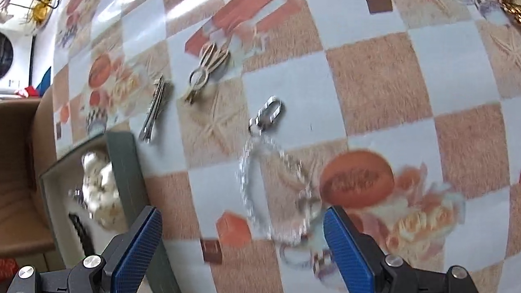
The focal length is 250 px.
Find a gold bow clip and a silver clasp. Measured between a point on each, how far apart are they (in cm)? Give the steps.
Gold bow clip: pixel (207, 65), depth ≈ 20.5 cm
Silver clasp: pixel (267, 112), depth ≈ 18.5 cm
Offset in the image plane ≈ 6.4 cm
Depth offset = 20.5 − 18.5 = 2.0 cm
Total distance = √(offset in the image plane² + depth offset²) = √(6.4² + 2.0²) = 6.7 cm
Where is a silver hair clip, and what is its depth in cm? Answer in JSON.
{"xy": [153, 109], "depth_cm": 22.3}
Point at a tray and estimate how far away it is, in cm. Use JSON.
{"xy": [129, 175], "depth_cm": 22.5}
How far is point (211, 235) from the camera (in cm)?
20.9
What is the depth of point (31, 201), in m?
0.68
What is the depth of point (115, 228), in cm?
22.2
